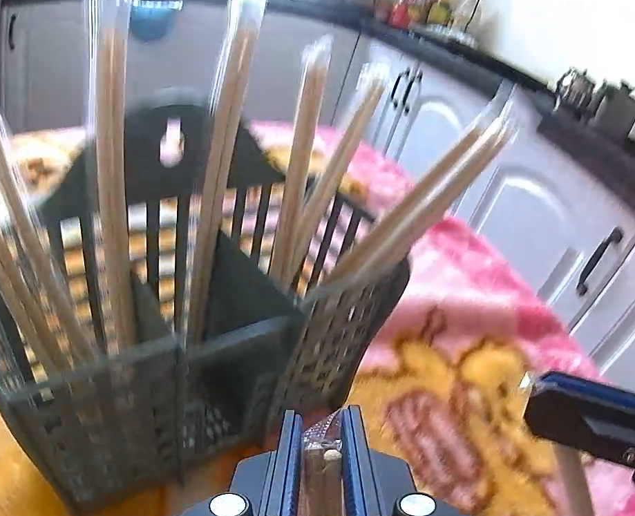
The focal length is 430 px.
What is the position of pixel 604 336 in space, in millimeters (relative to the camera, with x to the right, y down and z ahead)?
(444, 103, 541)

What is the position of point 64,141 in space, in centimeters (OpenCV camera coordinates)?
(-31.6, -16.1, 46.1)

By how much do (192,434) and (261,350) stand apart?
0.179ft

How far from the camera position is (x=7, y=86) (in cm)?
111.6

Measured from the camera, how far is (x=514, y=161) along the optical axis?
2.478 feet

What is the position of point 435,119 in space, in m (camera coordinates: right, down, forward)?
(0.294, -0.356, 1.013)

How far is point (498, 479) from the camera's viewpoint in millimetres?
242

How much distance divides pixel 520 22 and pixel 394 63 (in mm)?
687

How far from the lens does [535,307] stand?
0.41 meters

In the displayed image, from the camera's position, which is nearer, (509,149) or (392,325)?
(392,325)

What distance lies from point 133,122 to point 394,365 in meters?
0.24

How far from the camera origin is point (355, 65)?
4.687ft

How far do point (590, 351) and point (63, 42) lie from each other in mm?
1634

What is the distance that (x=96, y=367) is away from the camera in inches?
4.53

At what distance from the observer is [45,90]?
1188 millimetres

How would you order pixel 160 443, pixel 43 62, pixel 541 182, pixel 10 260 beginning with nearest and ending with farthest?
pixel 10 260 < pixel 160 443 < pixel 541 182 < pixel 43 62

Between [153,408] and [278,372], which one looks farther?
[278,372]

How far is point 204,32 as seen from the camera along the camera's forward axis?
4.084 feet

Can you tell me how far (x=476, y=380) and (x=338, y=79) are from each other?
1.39 metres

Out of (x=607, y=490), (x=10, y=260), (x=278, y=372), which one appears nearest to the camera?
(x=10, y=260)

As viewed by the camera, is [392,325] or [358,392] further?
[392,325]

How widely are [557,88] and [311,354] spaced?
118.5 centimetres

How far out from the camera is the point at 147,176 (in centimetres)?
18.0
